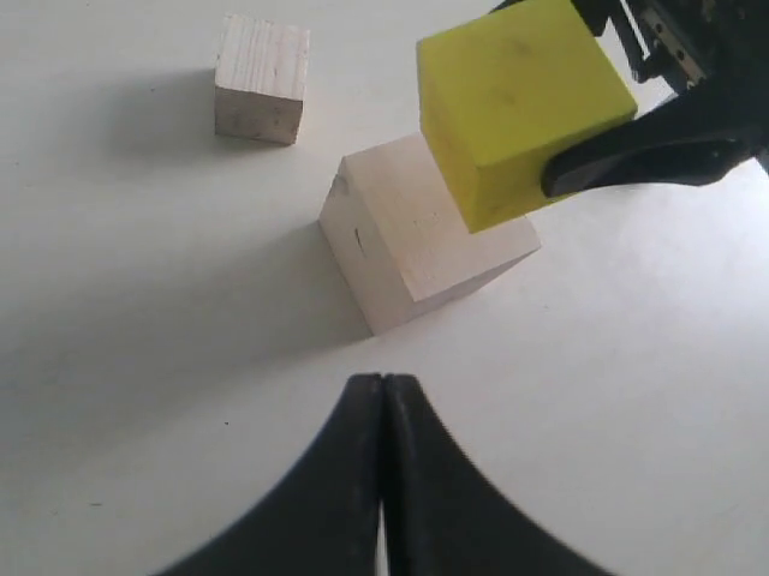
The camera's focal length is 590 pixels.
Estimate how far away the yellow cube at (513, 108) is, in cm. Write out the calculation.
Actual span ≈ 6.9 cm
Opposite edges: (430, 146), (611, 64)
Span in the image = √((611 − 430)² + (146 − 64)²) = 199 px
Distance from the camera = focal length × actual span ÷ span in the image = 590 × 6.9 ÷ 199 = 20.5 cm
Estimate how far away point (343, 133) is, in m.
0.387
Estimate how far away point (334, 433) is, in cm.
9.1
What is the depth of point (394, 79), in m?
0.412
